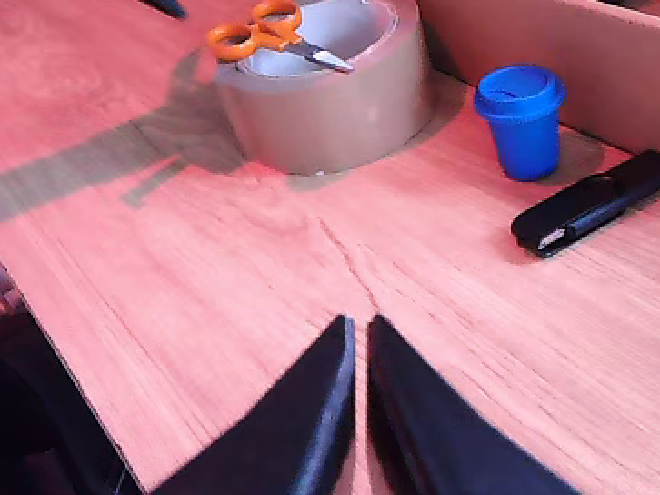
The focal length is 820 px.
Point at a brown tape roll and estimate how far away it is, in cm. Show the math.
Position in the image: (326, 102)
Edges: (228, 117), (424, 51)
Apparent size = √((424 - 228)² + (117 - 51)²) = 207 px
Actual size ≈ 10.2 cm
Distance = focal length · actual size / apparent size = 820 · 10.2 / 207 = 40.4 cm
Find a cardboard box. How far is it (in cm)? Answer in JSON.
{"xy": [610, 53], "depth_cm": 32.8}
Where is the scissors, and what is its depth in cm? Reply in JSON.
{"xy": [262, 33], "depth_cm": 41.9}
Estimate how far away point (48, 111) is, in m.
0.545
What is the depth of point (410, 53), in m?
0.392
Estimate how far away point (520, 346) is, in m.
0.287
